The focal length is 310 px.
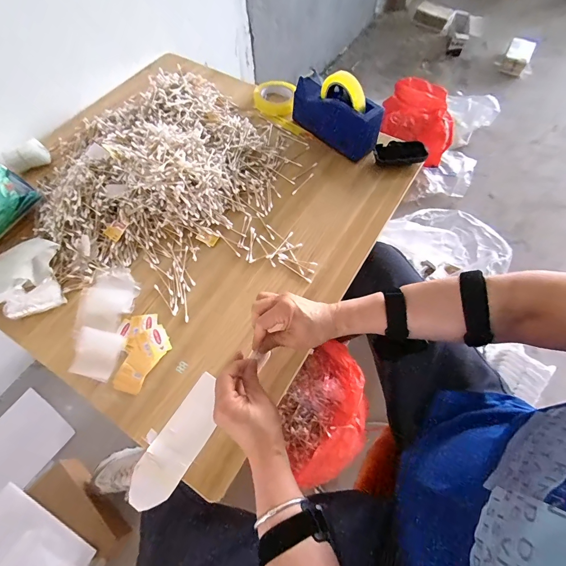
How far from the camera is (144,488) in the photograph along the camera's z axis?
0.434 m

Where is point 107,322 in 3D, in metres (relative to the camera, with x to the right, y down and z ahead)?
(-0.308, 0.071, 0.539)

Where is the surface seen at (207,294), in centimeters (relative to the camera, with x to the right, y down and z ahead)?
(-14.2, 2.2, 57.6)

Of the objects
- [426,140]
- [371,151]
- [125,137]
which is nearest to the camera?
[125,137]

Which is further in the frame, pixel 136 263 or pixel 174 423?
pixel 136 263

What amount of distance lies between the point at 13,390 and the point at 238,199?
127.8 centimetres

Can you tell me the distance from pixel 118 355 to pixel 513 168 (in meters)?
1.669

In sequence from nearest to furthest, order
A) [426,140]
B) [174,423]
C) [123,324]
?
[174,423]
[123,324]
[426,140]

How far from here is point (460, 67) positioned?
1795 millimetres

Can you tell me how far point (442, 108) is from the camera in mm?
1322

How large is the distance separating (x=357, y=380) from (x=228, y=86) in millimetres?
910

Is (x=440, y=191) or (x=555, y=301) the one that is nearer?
(x=555, y=301)

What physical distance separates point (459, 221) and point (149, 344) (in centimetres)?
106.3

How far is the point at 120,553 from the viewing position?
0.918m

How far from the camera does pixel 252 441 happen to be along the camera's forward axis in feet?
1.169

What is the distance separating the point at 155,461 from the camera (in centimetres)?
45.1

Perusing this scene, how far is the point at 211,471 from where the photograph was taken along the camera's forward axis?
45.1 cm

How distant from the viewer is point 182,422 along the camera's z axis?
0.476m

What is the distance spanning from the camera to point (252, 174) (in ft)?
2.303

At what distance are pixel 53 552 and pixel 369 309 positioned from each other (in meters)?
1.176

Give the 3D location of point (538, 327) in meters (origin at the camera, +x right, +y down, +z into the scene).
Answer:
(0.271, 0.048, 0.327)

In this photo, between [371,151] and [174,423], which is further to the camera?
[371,151]

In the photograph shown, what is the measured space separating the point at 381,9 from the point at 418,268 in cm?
183.0
